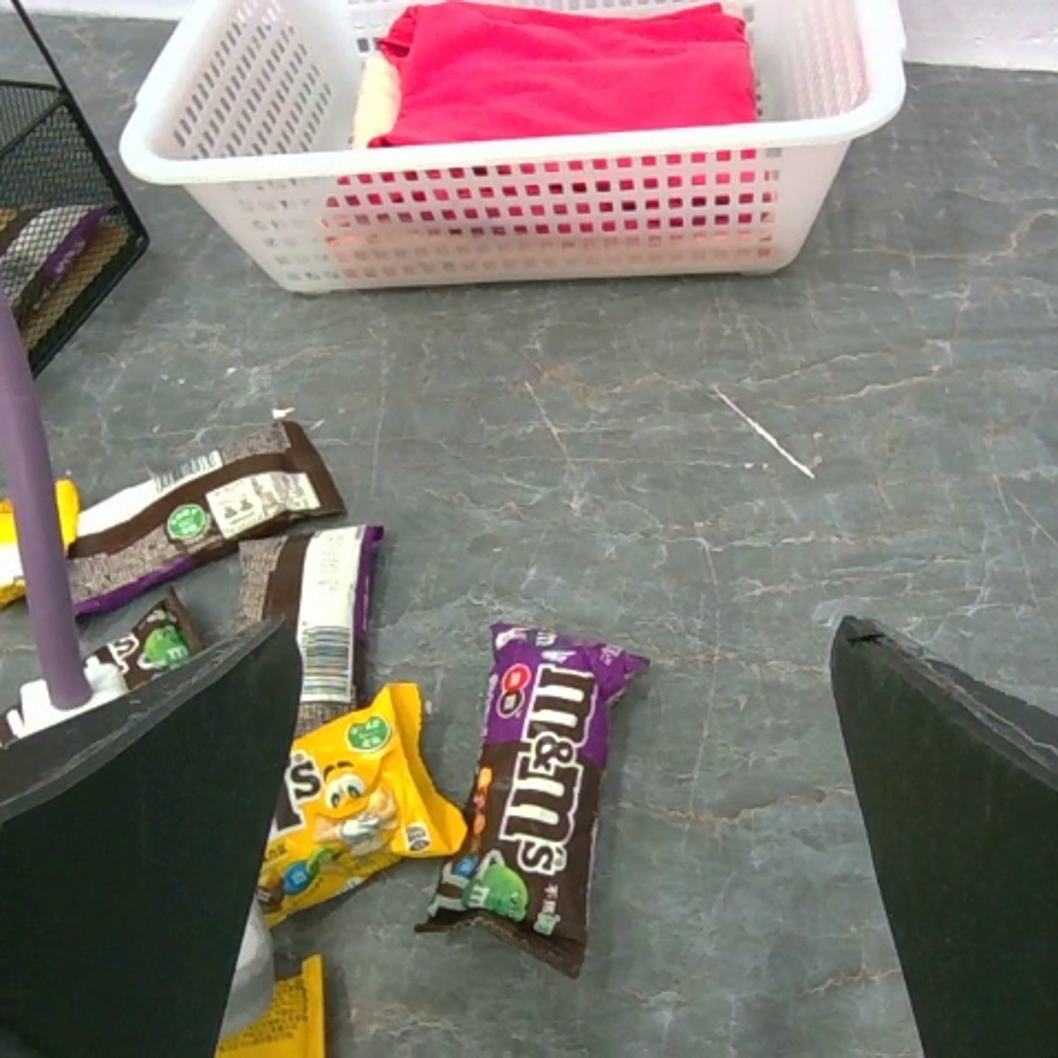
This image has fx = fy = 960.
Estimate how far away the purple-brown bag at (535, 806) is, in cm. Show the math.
Real size ~ 10.0 cm
Opposite edges: (503, 932), (578, 640)
Size in the image = sqrt((578 - 503)**2 + (932 - 640)**2) = 301 px
Distance from the camera = focal length * real size / size in the image = 960 * 10.0 / 301 = 31.9 cm
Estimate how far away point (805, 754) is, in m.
0.337
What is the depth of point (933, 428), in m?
0.414
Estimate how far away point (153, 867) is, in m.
0.097
